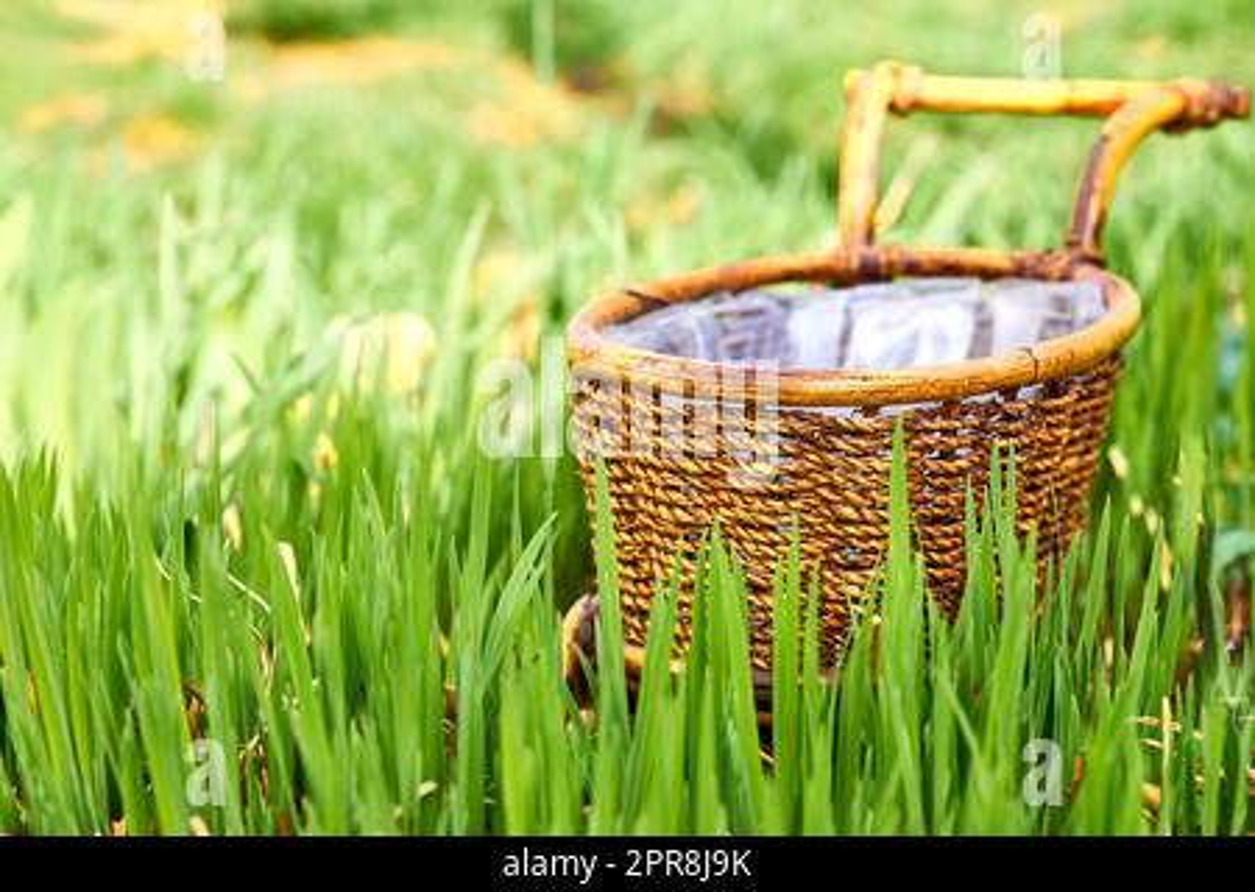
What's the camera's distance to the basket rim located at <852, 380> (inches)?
37.7 inches.
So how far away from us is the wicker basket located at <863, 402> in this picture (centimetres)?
96.0 centimetres.
